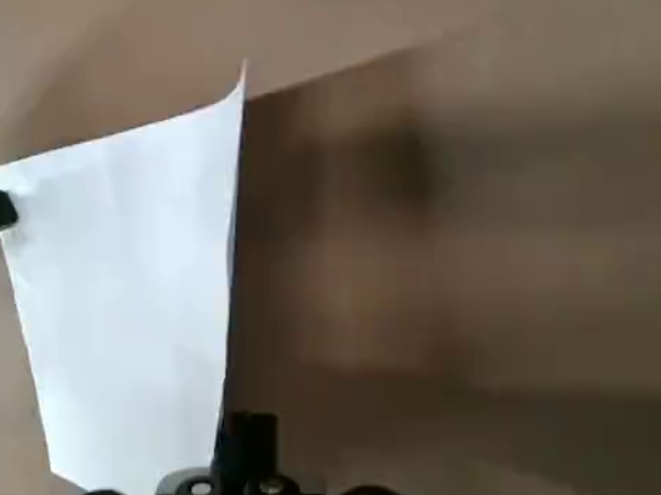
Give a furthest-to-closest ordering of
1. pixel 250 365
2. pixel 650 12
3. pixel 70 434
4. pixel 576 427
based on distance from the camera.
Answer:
pixel 70 434, pixel 250 365, pixel 576 427, pixel 650 12

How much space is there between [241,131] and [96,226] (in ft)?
0.37

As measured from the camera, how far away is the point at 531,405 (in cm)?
15.1

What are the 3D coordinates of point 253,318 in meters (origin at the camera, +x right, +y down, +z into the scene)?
(-0.030, 0.027, 0.209)

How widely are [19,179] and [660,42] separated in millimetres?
307

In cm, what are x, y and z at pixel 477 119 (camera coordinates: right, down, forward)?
(3.7, -3.2, 14.1)

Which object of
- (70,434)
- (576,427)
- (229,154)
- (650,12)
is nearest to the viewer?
(650,12)

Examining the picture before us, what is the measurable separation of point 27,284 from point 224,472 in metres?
0.27

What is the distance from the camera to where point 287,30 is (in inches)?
6.67

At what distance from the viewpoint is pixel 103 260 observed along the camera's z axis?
0.26 meters

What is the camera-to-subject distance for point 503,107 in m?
0.14

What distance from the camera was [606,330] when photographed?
0.444 ft

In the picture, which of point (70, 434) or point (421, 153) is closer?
point (421, 153)

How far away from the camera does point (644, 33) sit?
117 millimetres

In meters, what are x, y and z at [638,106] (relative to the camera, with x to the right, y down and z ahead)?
(0.064, -0.030, 0.121)

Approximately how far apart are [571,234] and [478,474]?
0.08m

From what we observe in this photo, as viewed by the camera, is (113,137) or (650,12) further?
(113,137)

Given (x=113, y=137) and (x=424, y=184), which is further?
(x=113, y=137)

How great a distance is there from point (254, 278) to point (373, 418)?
0.06 m

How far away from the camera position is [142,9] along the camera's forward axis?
207 millimetres

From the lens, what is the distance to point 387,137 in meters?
0.16

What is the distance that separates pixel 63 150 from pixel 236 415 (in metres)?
0.18

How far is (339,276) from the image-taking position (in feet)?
0.59
